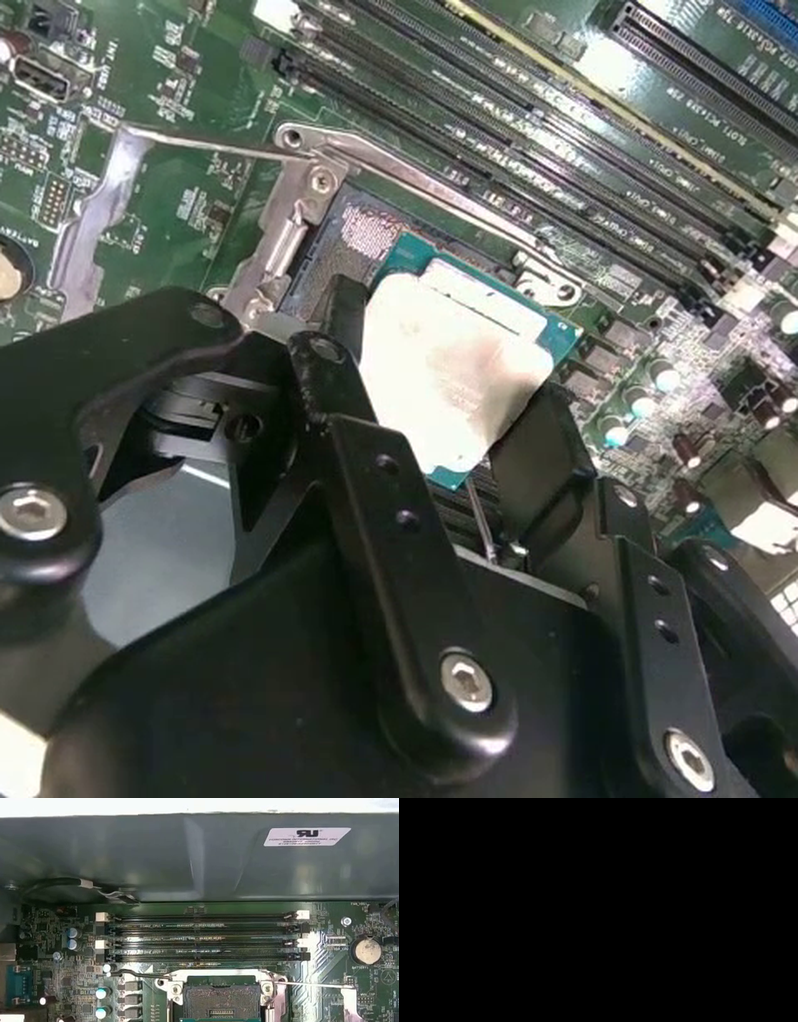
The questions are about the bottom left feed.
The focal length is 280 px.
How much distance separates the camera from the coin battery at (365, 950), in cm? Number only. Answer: 21.3
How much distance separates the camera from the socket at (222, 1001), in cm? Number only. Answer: 21.4
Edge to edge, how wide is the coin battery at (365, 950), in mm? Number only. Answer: 23
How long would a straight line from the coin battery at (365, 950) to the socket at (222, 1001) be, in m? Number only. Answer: 0.117
